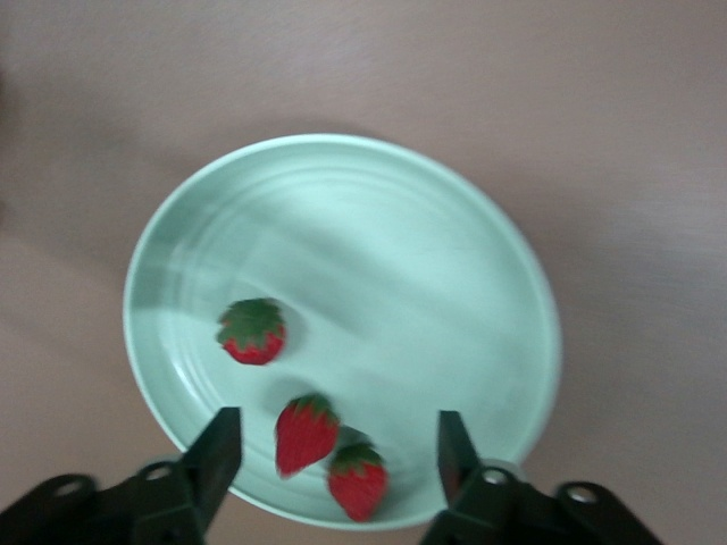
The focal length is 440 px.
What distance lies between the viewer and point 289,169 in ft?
0.617

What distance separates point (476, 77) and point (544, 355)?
12.1 cm

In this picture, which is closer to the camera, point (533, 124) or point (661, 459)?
point (533, 124)

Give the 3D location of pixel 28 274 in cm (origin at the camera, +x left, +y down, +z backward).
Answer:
(18.6, -0.2, -24.0)

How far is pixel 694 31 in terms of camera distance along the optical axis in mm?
165

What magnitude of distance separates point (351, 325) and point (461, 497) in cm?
12.3

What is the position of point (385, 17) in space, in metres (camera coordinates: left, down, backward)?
(-0.008, -0.105, -0.177)

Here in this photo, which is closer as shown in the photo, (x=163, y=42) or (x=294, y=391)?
(x=163, y=42)

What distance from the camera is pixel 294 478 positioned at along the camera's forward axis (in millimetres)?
243

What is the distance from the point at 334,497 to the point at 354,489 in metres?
0.014

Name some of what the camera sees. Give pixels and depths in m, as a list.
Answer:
- plate (477, 237): 0.186 m

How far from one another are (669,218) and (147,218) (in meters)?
0.242

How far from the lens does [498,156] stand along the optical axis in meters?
0.188

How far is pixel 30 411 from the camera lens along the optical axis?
0.893 feet

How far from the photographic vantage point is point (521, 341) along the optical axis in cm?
19.7

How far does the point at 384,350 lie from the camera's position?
0.220 m

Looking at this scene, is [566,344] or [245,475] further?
[245,475]

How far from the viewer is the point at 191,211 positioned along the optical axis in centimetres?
19.5
